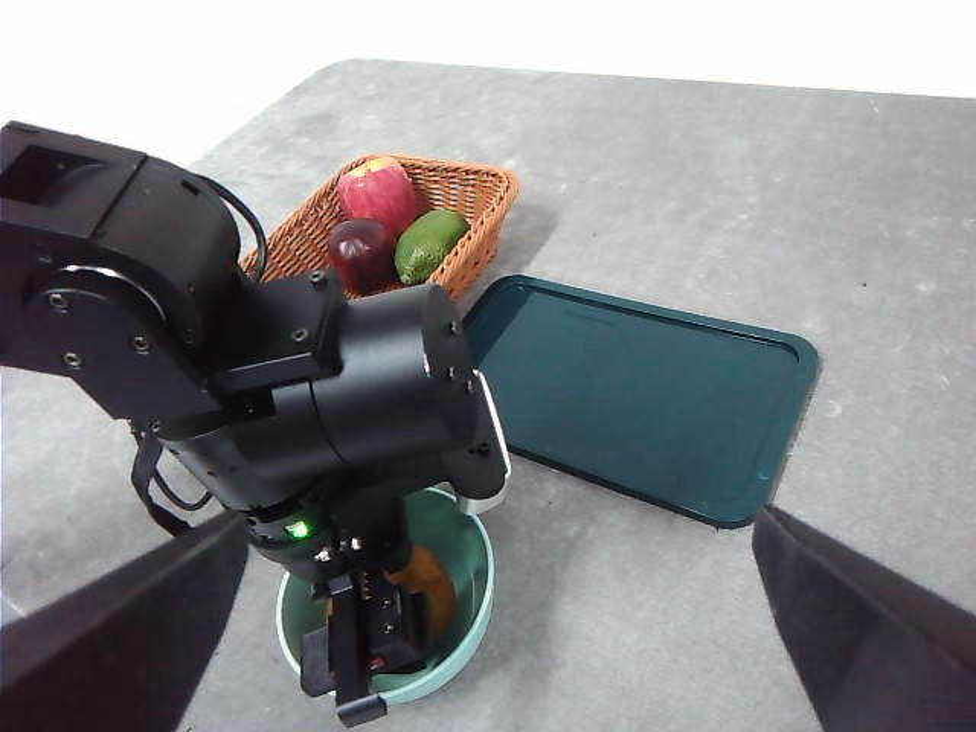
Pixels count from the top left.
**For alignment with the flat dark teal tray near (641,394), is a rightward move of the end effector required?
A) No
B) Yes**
B

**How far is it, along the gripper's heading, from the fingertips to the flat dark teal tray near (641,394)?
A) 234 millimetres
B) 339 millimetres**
B

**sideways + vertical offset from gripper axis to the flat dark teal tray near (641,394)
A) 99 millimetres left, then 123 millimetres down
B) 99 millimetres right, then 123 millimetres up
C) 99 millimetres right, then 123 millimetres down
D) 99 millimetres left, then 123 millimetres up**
C

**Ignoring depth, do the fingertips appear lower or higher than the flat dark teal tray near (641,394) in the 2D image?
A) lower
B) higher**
A

